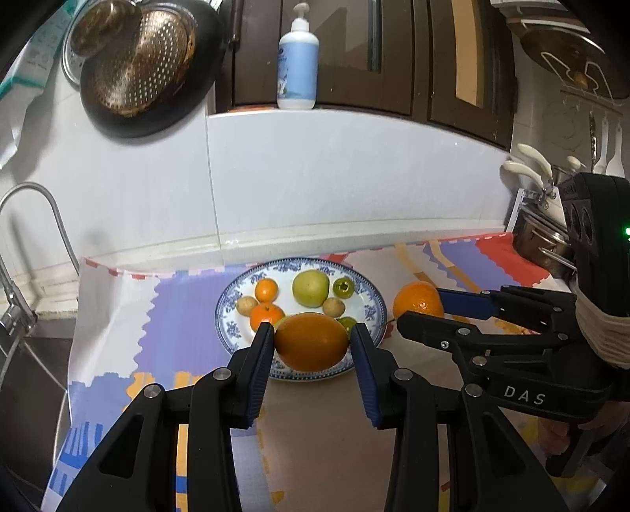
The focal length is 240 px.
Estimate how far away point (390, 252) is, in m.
0.43
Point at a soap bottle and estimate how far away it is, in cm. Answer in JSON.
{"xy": [298, 67], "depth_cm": 25.4}
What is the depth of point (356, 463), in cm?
15.5
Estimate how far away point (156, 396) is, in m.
0.06
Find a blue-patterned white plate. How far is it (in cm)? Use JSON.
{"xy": [366, 294], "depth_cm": 32.9}
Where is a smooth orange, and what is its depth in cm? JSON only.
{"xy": [311, 343], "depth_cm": 11.2}
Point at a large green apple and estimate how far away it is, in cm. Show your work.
Position in the image: (311, 288)
Endpoints: (291, 286), (329, 290)
Size in pixels = √((329 - 291)² + (290 - 286)²) = 38 px
Actual size ≈ 4.7 cm
Distance = focal length × actual size / size in pixels = 240 × 4.7 / 38 = 29.7 cm
